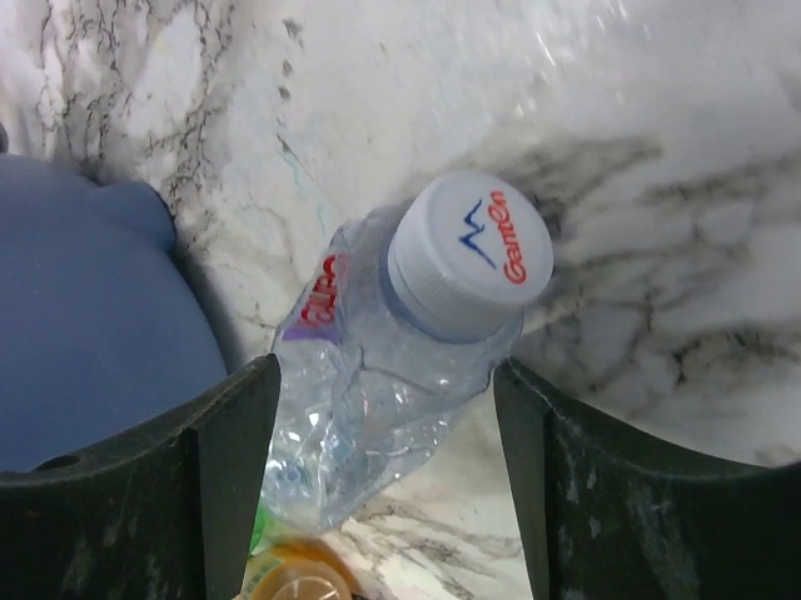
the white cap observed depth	103 mm
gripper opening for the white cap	37 mm
